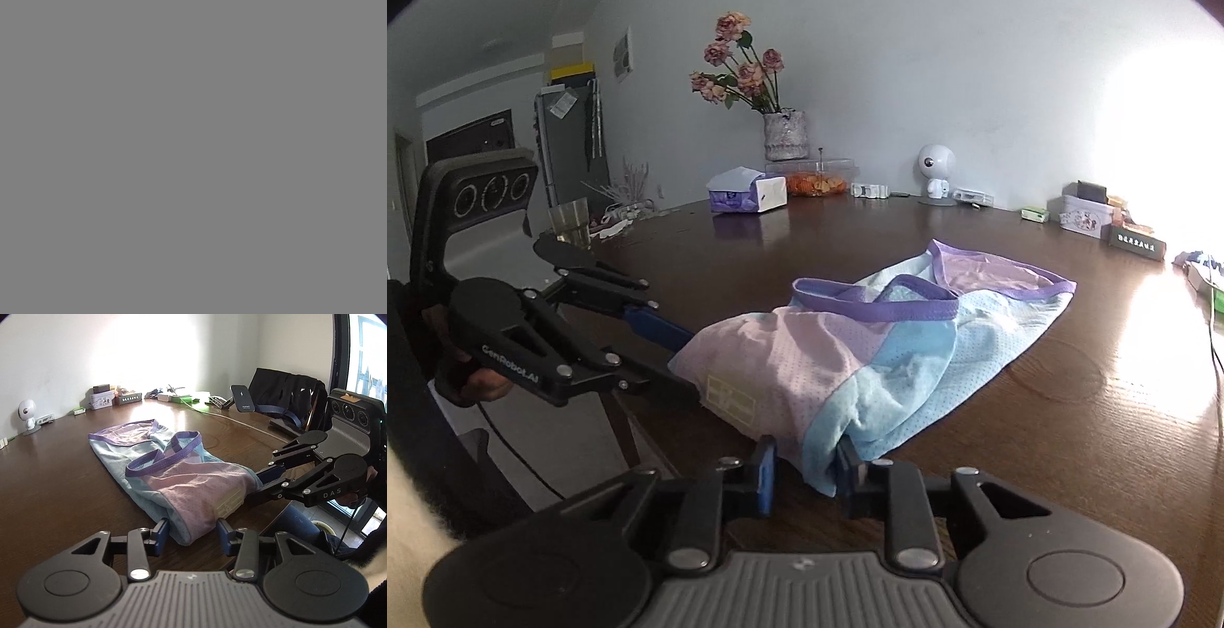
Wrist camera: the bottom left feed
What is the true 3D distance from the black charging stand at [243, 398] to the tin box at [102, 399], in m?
0.545 meters

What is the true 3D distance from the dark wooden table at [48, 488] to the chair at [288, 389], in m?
1.025 meters

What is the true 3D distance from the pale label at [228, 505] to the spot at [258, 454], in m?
0.182 meters

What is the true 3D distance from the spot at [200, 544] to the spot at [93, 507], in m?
0.136 meters

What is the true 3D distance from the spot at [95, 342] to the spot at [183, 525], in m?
0.827 meters

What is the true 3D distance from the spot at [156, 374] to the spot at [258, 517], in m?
0.856 meters

